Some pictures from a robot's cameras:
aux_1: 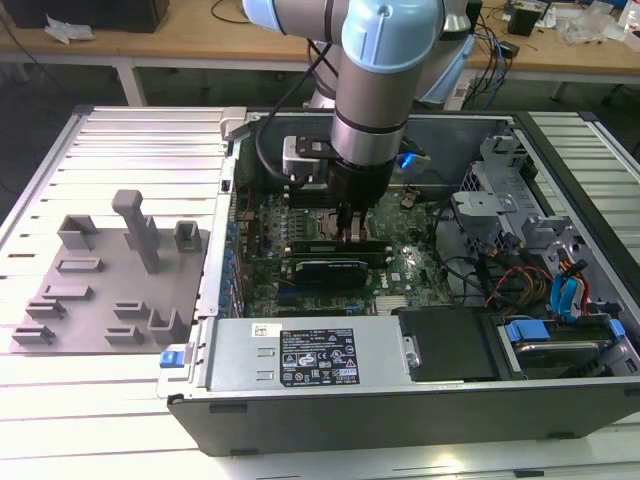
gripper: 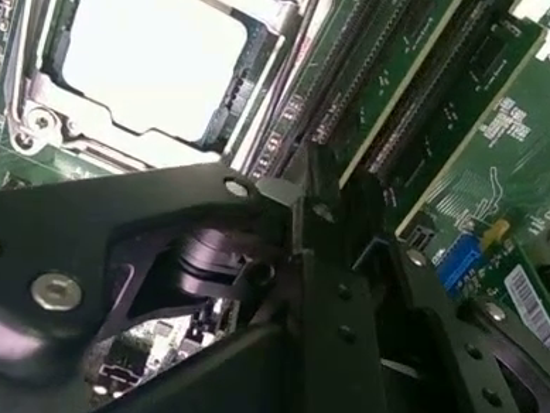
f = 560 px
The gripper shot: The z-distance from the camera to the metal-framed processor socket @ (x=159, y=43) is 15.2 cm.
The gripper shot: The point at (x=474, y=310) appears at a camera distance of 11.8 cm.
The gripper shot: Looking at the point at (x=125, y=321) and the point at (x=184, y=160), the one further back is the point at (x=184, y=160).
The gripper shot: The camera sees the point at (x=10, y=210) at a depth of 8.3 cm.
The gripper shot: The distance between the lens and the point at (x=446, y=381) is 8.7 cm.
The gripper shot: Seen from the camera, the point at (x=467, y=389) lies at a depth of 8.3 cm.
